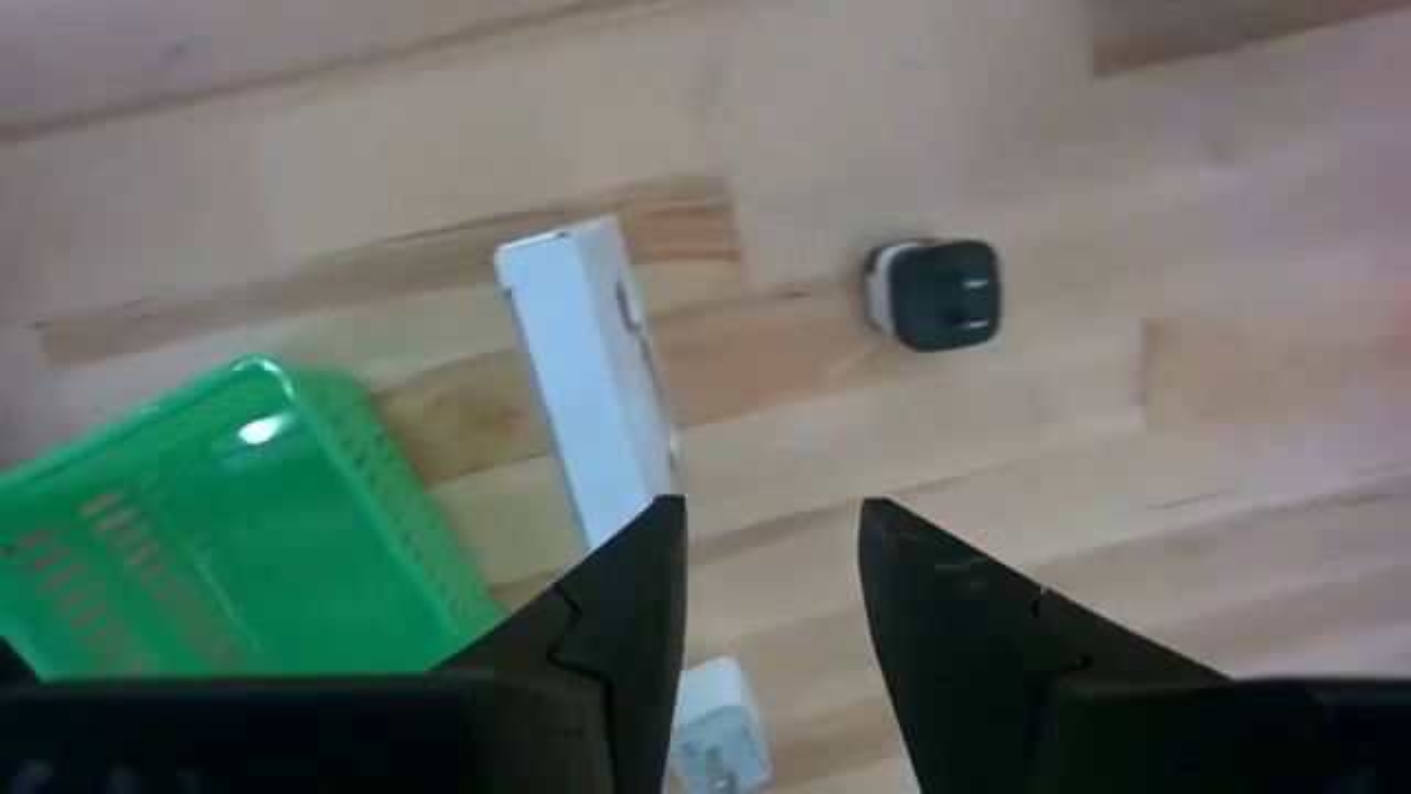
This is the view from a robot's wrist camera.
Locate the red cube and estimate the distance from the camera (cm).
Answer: no red cube in view
